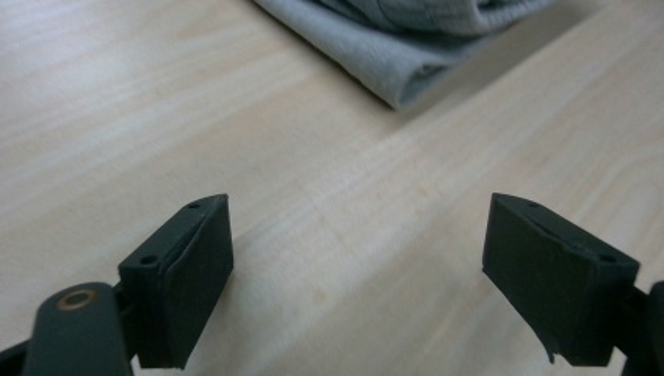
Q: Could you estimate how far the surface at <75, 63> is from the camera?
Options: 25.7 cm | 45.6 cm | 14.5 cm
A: 14.5 cm
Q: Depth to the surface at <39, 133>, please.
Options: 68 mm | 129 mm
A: 129 mm
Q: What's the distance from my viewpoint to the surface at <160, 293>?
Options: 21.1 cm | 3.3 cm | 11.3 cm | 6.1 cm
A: 6.1 cm
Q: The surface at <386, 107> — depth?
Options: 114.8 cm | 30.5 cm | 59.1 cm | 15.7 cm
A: 15.7 cm
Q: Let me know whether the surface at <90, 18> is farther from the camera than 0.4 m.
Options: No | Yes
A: No
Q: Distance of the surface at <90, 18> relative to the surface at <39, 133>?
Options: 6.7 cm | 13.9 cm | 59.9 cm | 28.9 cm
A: 6.7 cm
